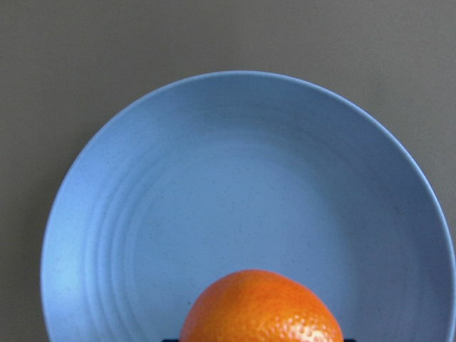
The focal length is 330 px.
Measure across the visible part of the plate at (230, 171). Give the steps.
True size ≈ 21.4 cm
Edge pixels: (53, 206), (439, 206)
Size in pixels = 439 − 53 = 386 px
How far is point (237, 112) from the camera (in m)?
0.202
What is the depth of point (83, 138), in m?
0.229
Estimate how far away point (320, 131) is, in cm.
19.2
